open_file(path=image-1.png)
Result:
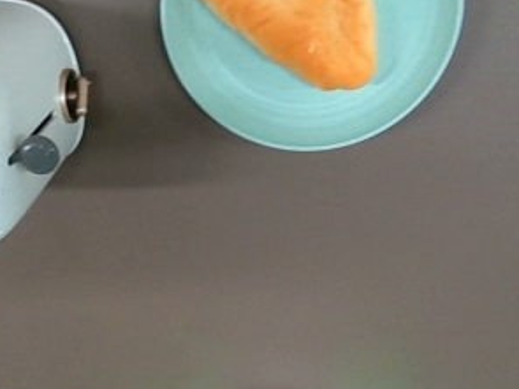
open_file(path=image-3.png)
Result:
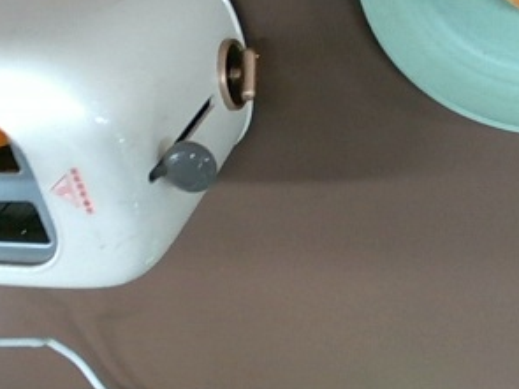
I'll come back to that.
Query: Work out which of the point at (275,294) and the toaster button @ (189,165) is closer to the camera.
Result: toaster button @ (189,165)
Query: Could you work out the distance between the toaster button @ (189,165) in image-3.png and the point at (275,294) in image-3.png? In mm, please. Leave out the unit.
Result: 251
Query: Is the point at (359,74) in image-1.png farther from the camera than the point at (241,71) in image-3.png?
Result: Yes
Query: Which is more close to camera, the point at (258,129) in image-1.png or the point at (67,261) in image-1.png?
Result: point at (258,129) in image-1.png
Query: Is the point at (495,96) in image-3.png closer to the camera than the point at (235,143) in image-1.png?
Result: Yes
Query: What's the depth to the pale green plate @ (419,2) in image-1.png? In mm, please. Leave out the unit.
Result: 462
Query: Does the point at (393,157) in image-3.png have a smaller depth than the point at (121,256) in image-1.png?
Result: Yes
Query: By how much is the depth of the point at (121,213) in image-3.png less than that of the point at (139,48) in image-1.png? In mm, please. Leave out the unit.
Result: 206
